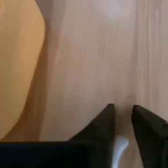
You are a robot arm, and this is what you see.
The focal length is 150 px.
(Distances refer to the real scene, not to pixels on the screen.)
Q: how far away is pixel 107,32 from pixel 141,36
A: 0.028 metres
Q: Range to pixel 62,118?
A: 0.113 metres
Q: Depth estimate for pixel 50,119, please.
A: 0.114 metres
Q: Tell me which of pixel 7,58 and pixel 104,75 is more distant from the lens.
A: pixel 104,75
Q: Depth of pixel 107,32 from the viewer?
A: 0.124 metres
Q: Looking at this photo, what's the depth of pixel 18,44?
A: 0.093 metres
Q: Less than 0.3 metres between the lens and pixel 141,36?
A: yes
